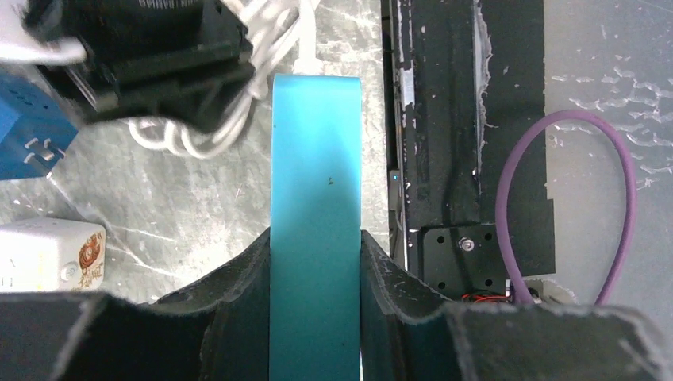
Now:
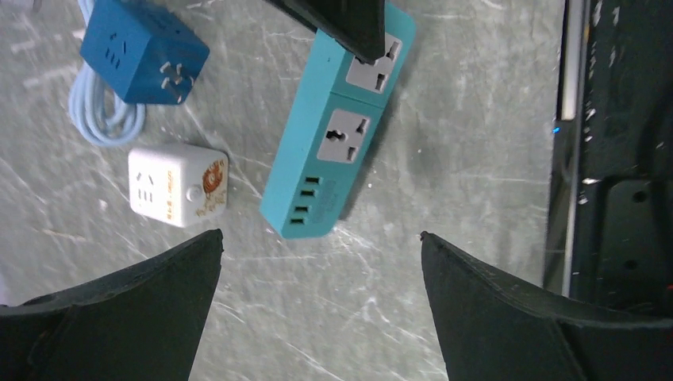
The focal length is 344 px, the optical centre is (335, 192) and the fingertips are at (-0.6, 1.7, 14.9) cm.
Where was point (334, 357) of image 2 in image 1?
out of view
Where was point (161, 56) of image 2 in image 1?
[27, 133]
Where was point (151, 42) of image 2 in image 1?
[18, 122]
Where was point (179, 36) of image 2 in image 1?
[48, 111]
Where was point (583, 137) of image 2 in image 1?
[406, 200]
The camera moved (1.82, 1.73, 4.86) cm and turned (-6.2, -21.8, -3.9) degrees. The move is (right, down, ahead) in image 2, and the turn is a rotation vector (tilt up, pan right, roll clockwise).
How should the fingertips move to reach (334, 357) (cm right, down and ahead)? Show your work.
In image 1: out of view, so can't triangulate
Estimated depth ≈ 30.4 cm
Right of the camera = (x - centre x) × depth / focal length = (334 - 335) × 30.4 / 344 = -0.1 cm
Down from the camera = (y - centre y) × depth / focal length = (357 - 192) × 30.4 / 344 = 14.6 cm
Offset = (right, down, depth) - fingertips = (-0.1, 14.6, 30.4) - (-0.6, 1.7, 14.9) = (0.5, 12.9, 15.5) cm
Between the fingers? no
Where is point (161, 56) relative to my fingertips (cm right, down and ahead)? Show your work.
In image 1: (27, 133)
Lens distortion: small
Corrected for the turn = (27, 133) rotated by (6.2, 21.8, 3.9) degrees = (210, 97)
Shift in x = 210 - 161 = 49 px
Pixels from centre = 210 - 335 = -125 px
Depth = (focal length × move right - pixels from centre × move ahead) / shift = (344 × 1.82 - (-125) × 4.86) / 49 = (626.08 - (-607.5)) / 49 = 1233.58 / 49 = 25.2 cm
Right of the camera ≈ -13.0 cm
Down from the camera ≈ -10.0 cm
Offset = (right, down, depth) - fingertips = (-13.0, -10.0, 25.2) - (-0.6, 1.7, 14.9) = (-12.4, -11.7, 10.3) cm
Between the fingers? no
